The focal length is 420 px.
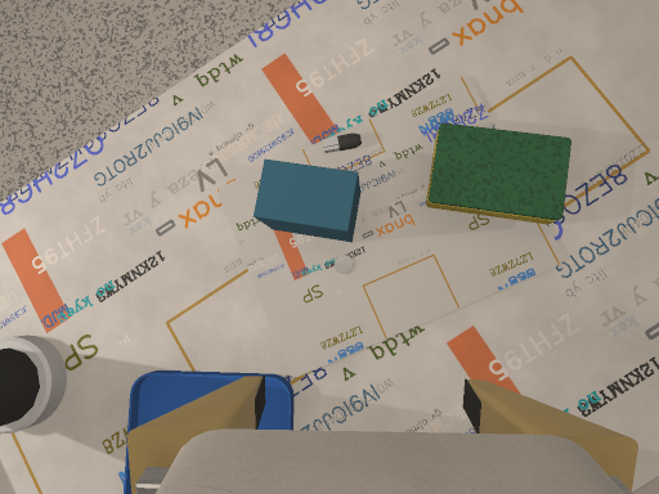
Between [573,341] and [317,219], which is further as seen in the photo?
[573,341]

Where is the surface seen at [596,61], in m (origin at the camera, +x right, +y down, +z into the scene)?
(0.255, -0.177, 0.402)

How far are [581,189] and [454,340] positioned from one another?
0.596 feet

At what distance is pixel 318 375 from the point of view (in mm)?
394

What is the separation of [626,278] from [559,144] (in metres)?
0.134

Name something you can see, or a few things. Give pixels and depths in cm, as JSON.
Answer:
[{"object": "plug", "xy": [341, 143], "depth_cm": 40.1}, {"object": "block", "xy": [308, 200], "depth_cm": 34.1}, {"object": "sponge", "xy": [500, 173], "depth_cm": 37.0}, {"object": "coin", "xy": [344, 264], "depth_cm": 39.9}]

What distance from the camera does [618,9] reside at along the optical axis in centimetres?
40.6

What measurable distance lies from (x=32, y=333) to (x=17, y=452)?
115 mm

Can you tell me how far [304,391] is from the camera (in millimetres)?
394

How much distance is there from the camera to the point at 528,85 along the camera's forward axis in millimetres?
406

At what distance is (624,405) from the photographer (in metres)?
0.364

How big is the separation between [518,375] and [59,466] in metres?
0.443

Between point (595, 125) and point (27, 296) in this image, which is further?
point (27, 296)

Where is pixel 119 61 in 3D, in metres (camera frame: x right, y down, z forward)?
(-0.723, -0.639, 1.449)

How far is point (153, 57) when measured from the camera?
1.437 metres

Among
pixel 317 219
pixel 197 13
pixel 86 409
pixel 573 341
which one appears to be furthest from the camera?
pixel 197 13

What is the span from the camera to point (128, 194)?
436 millimetres

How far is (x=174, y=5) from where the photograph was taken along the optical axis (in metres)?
1.452
